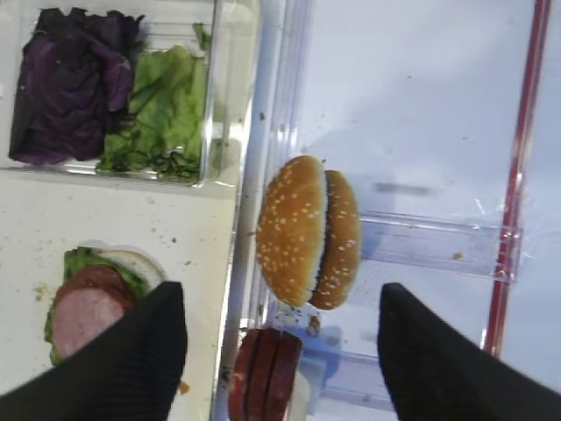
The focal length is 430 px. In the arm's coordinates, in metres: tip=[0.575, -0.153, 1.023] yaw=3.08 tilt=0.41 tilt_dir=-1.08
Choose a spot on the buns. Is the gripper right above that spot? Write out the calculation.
Buns: pixel (308, 230)
Going straight down, the gripper lands at: (330, 249)
Gap right in the image ≈ -0.010 m
Gap up in the image ≈ 0.011 m
Image right, in the arm's axes = (cos(yaw), sin(yaw)) = (cos(3.08), sin(3.08)) = (-0.998, 0.062)
Image up, in the arm's axes = (-sin(yaw), cos(yaw)) = (-0.062, -0.998)
Move = gap right × image right + gap up × image up = -0.010 × (-0.998, 0.062) + 0.011 × (-0.062, -0.998) = (0.009, -0.012) m
Goal = tip + move = (0.575, -0.153) + (0.009, -0.012) = (0.584, -0.165) m
Distance to move = √(0.009² + (-0.012)²) = 0.015 m
Lined up (within 0.02 m)? 0.015 < 0.02, so yes
